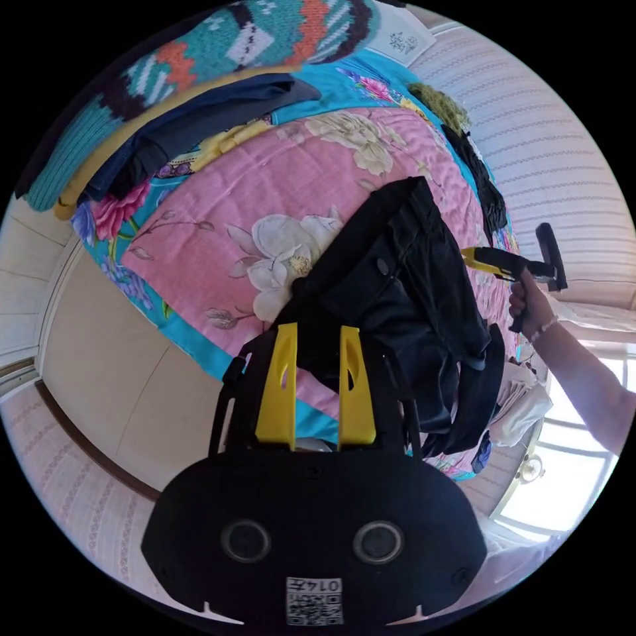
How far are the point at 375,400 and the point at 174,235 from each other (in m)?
0.209

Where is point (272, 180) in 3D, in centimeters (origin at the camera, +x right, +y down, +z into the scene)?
(-5.3, -15.2, 16.1)

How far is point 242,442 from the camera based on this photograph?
0.055 metres

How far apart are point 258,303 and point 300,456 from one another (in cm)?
14.7

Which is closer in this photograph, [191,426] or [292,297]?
[292,297]

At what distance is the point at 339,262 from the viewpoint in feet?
0.635

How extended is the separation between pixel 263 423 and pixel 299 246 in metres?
0.163

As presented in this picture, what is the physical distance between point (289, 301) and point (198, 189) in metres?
0.153

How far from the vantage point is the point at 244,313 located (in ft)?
0.555

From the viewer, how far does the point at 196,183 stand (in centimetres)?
13.1

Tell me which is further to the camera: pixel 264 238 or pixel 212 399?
pixel 212 399

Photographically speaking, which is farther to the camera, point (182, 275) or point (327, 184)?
point (327, 184)

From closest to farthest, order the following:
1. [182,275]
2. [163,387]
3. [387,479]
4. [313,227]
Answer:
[387,479]
[182,275]
[313,227]
[163,387]

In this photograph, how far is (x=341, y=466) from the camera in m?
0.046

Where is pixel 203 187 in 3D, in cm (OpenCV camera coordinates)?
(-12.0, -13.6, 13.5)

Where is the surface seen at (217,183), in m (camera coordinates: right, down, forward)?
(-0.106, -0.142, 0.140)

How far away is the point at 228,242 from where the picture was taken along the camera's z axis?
15.4 cm

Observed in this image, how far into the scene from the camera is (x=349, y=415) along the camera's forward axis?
0.068 metres

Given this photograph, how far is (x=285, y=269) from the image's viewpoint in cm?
17.6

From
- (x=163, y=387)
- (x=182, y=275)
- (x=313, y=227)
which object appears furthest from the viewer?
(x=163, y=387)

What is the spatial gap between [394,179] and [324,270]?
227 millimetres

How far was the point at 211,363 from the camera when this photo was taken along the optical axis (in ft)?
0.680

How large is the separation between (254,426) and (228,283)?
139 millimetres
